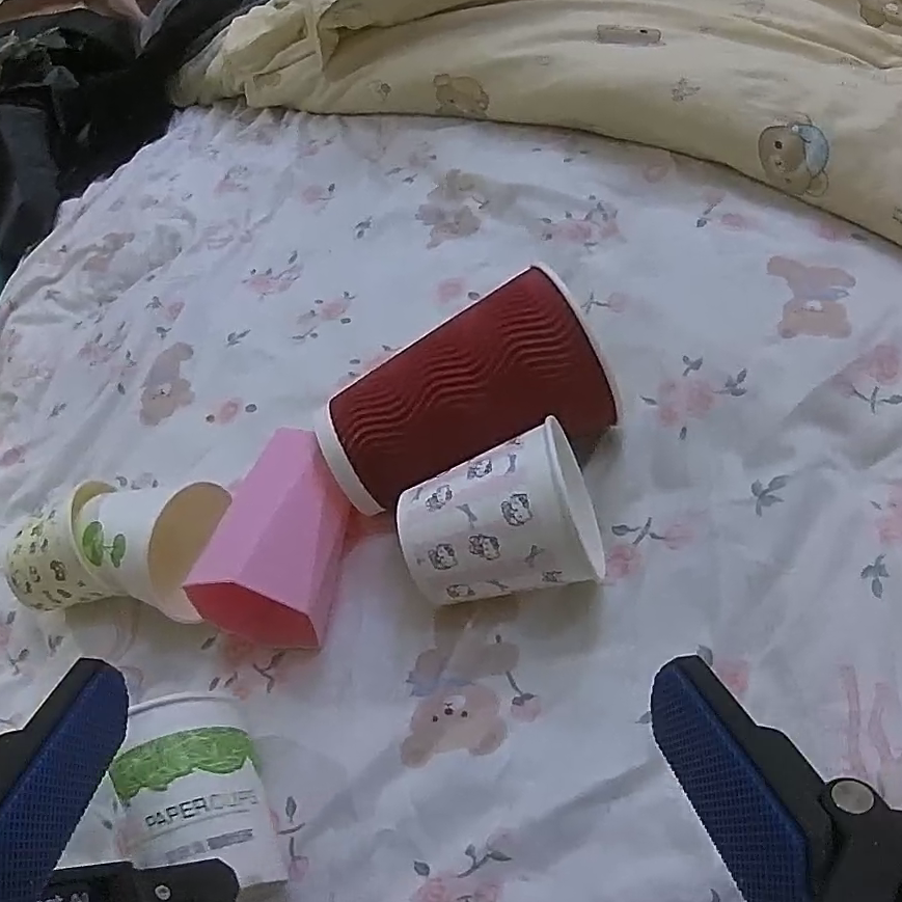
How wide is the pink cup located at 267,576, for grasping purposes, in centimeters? 5.7 cm
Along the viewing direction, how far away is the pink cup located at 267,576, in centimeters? 26.3 cm
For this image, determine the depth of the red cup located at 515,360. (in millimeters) 260 mm
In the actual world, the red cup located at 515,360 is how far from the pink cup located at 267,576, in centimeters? 13.7 cm
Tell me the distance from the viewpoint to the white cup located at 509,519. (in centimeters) 23.5 cm
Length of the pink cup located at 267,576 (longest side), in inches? 3.5 in
